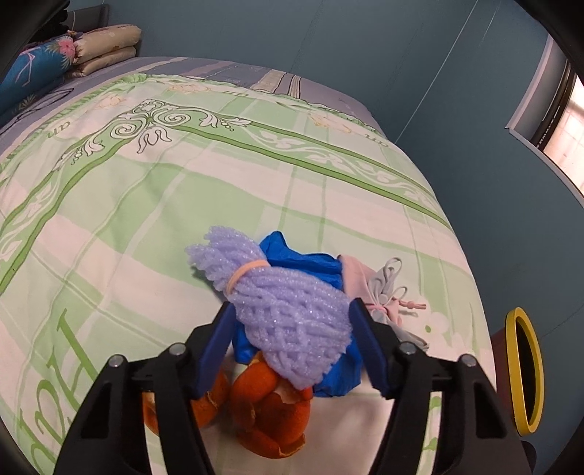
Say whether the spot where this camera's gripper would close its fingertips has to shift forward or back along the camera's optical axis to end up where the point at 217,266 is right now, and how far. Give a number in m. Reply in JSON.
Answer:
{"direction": "forward", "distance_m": 0.019}

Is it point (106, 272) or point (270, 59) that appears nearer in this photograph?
point (106, 272)

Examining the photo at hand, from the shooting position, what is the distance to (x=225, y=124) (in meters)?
0.321

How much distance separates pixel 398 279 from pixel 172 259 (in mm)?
223

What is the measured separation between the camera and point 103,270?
0.448 feet

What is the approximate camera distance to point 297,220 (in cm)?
23.5

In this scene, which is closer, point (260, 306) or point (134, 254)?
point (260, 306)

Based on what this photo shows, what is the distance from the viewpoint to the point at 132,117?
0.270 metres

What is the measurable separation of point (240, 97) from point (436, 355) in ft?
1.881

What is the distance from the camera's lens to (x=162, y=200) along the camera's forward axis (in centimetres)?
19.6

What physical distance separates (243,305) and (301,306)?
1.32 inches

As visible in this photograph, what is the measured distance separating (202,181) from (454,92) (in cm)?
139.5

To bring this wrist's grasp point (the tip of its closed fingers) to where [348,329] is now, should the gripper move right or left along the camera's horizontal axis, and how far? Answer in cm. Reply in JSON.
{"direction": "right", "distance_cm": 3.1}

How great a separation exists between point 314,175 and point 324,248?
0.123 m

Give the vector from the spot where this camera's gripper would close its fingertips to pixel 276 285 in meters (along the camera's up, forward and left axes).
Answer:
(0.013, -0.003, 0.008)

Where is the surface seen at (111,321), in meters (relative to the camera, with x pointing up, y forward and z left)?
(-0.054, 0.118, 0.133)

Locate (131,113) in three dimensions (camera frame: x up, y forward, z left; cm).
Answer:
(25.0, 27.9, 29.8)

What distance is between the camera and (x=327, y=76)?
3.633 ft

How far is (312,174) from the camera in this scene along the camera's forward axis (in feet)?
0.974

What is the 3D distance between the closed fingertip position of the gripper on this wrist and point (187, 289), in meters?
0.084

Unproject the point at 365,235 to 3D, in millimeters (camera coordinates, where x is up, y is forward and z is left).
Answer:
(15, 252, -86)

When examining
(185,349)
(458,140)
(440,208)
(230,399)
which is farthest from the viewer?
(458,140)

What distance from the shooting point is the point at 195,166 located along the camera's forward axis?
237mm

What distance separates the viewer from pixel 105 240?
15.2 centimetres

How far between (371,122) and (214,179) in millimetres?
838

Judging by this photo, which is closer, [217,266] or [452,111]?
[217,266]

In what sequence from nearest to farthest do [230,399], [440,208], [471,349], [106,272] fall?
[230,399] → [106,272] → [471,349] → [440,208]
